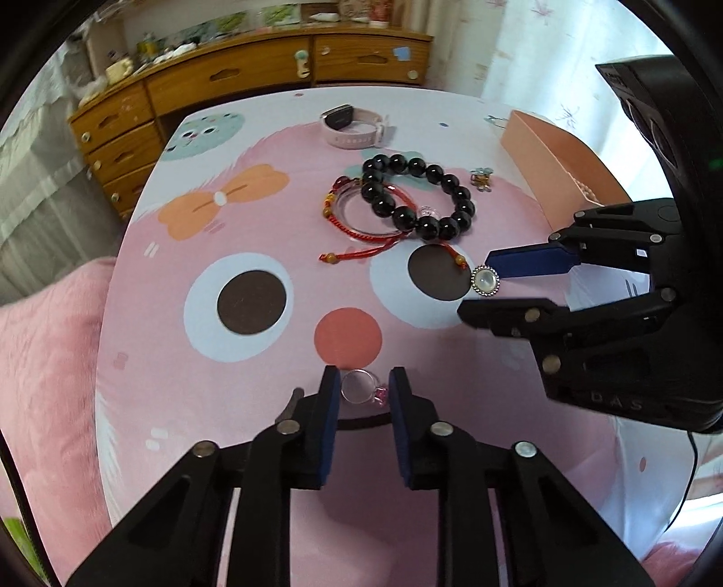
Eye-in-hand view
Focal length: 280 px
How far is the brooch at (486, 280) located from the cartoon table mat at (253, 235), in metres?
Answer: 0.151 metres
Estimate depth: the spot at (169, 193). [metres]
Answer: 0.190 metres
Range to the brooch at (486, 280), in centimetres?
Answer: 16.0 centimetres
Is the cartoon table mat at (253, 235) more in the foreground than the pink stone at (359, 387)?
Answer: No
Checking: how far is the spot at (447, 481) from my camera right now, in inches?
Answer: 2.2 inches
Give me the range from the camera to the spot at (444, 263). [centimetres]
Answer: 16.6 centimetres
